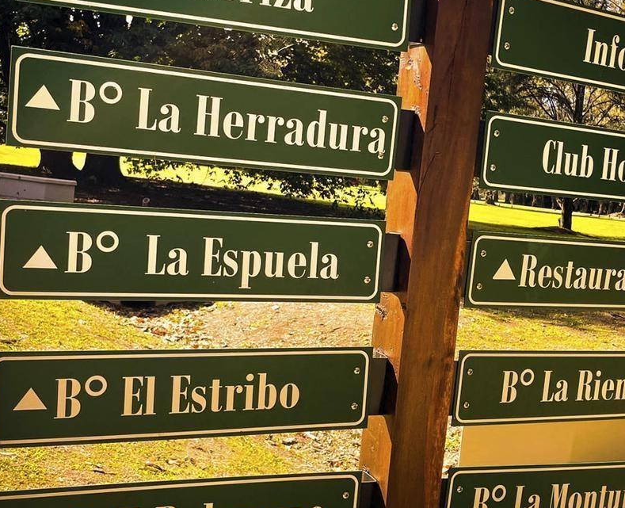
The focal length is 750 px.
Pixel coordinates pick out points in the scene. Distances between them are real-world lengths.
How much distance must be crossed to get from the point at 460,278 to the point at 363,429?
0.63 m

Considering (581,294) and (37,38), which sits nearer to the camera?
(581,294)

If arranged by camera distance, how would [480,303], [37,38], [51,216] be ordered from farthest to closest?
[37,38] > [480,303] > [51,216]

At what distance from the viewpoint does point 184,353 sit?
2358mm

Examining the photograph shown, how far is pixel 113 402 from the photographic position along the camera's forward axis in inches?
89.4

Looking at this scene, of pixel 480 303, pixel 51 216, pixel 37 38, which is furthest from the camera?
pixel 37 38

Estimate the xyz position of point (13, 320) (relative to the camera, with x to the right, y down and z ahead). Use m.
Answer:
(-3.00, 0.67, 7.72)

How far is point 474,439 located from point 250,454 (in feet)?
6.05

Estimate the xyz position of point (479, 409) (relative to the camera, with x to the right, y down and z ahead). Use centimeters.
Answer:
(59, 55, 262)

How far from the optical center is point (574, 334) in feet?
36.1

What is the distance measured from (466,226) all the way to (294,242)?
572 mm

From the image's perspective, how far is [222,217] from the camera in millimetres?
2317

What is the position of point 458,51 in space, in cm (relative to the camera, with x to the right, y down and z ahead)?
(47, -64, 237)

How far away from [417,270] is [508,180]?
0.49m

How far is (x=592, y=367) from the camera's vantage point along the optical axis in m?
2.76

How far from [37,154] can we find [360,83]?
48.5ft

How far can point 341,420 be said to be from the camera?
2455mm

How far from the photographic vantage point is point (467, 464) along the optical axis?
505cm

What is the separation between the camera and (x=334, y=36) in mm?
2353

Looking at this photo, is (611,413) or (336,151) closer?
(336,151)

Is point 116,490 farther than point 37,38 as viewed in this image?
No

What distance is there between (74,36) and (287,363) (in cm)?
1566

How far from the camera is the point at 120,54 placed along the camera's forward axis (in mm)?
15311
